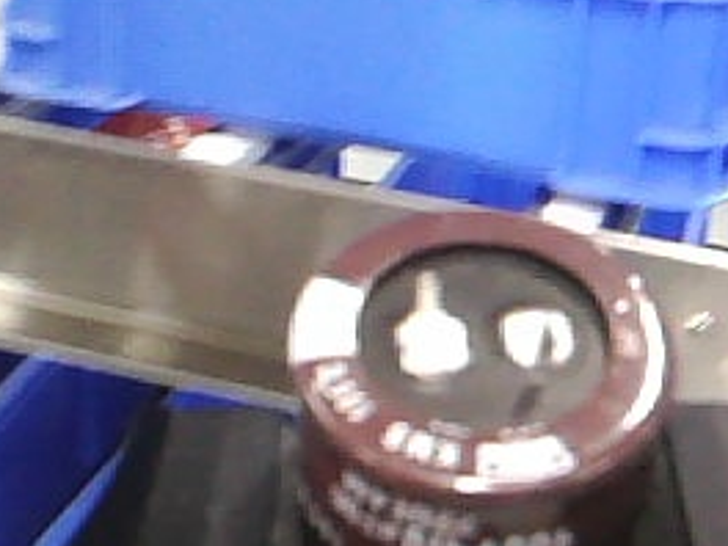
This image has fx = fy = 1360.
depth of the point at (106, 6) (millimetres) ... 552
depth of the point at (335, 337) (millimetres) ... 108
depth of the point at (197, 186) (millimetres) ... 508
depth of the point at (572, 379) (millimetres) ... 108
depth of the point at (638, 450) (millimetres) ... 106
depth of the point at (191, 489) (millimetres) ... 103
